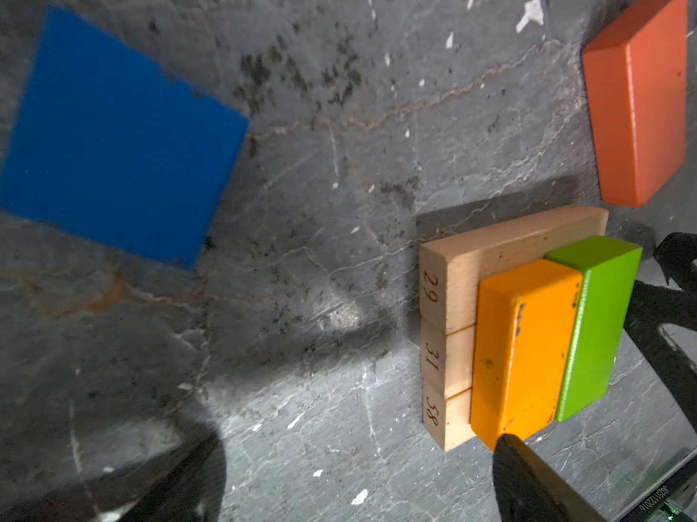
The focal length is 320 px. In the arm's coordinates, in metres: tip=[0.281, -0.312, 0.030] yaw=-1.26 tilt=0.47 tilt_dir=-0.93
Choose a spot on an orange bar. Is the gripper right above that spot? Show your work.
Orange bar: pixel (521, 346)
Going straight down, the gripper lands at: (332, 415)
Offset right in the picture ≈ 0.049 m
Offset up in the picture ≈ 0.028 m
Picture right, in the arm's axes = (cos(yaw), sin(yaw)) = (cos(-1.26), sin(-1.26)) = (0.306, -0.952)
Picture up, in the arm's axes = (-sin(yaw), cos(yaw)) = (0.952, 0.306)
Move = offset right × picture right + offset up × picture up = 0.049 × (0.306, -0.952) + 0.028 × (0.952, 0.306) = (0.042, -0.038) m
Target = tip + move = (0.281, -0.312) + (0.042, -0.038) = (0.323, -0.350) m
Length of the move = √(0.042² + (-0.038)²) = 0.057 m
Lined up (within 0.02 m)? 0.057 ≥ 0.02, so no
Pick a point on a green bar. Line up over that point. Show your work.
Green bar: pixel (596, 326)
Going straight down, the gripper lands at: (332, 415)
Offset right in the picture ≈ 0.084 m
Offset up in the picture ≈ 0.028 m
Picture right, in the arm's axes = (cos(yaw), sin(yaw)) = (cos(-1.26), sin(-1.26)) = (0.306, -0.952)
Picture up, in the arm's axes = (-sin(yaw), cos(yaw)) = (0.952, 0.306)
Move = offset right × picture right + offset up × picture up = 0.084 × (0.306, -0.952) + 0.028 × (0.952, 0.306) = (0.052, -0.071) m
Target = tip + move = (0.281, -0.312) + (0.052, -0.071) = (0.333, -0.383) m
Length of the move = √(0.052² + (-0.071)²) = 0.088 m
Lined up before the move (within 0.02 m)? 0.088 ≥ 0.02, so no
